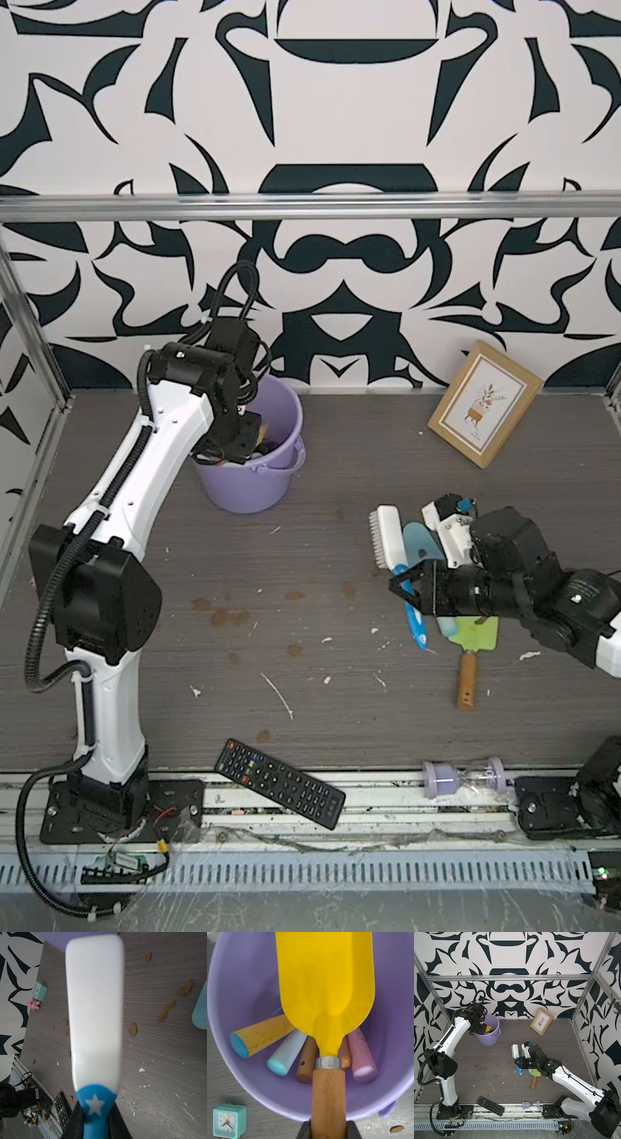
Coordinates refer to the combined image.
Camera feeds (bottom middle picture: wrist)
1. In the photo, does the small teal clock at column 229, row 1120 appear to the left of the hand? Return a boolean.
True
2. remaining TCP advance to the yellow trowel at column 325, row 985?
1.9in.
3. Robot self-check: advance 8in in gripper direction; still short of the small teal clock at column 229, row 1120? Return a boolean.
False
